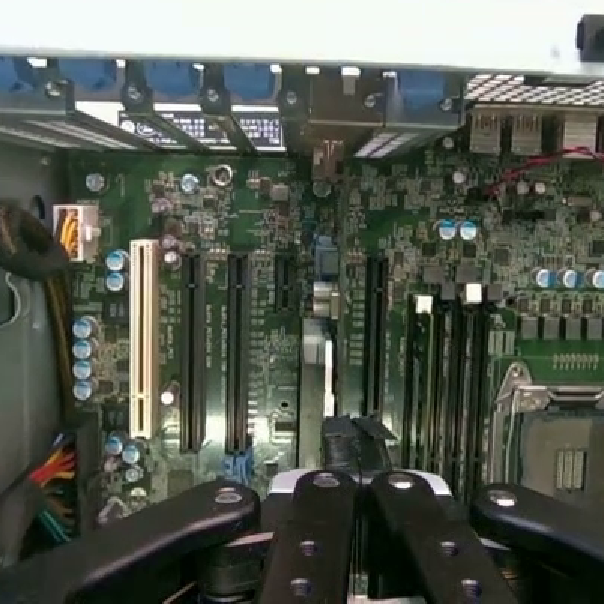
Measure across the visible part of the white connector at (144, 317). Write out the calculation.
Real size ≈ 8.6 cm
Edges: (144, 239), (144, 437)
Size in the image = 437 - 239 = 198 px
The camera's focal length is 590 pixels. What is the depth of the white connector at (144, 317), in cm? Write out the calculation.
Depth = focal length * real size / size in the image = 590 * 8.6 / 198 = 25.6 cm
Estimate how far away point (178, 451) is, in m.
0.268
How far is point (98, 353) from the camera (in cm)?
26.2
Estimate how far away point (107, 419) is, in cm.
26.3
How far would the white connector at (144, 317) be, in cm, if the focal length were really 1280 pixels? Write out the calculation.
Depth = focal length * real size / size in the image = 1280 * 8.6 / 198 = 55.6 cm
